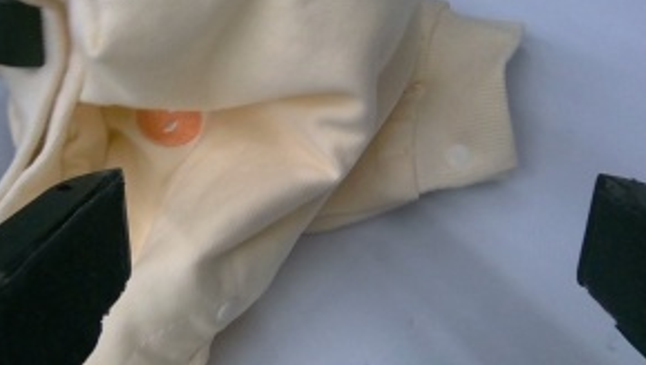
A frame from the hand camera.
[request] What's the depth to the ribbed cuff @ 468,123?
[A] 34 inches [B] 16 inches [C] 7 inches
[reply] [C] 7 inches
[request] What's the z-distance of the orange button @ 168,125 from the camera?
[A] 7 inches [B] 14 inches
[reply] [A] 7 inches
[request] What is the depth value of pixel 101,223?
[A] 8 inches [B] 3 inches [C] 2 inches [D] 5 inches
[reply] [B] 3 inches
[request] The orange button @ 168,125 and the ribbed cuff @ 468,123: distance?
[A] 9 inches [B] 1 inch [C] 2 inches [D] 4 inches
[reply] [D] 4 inches
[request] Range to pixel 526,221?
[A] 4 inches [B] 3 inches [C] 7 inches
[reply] [C] 7 inches
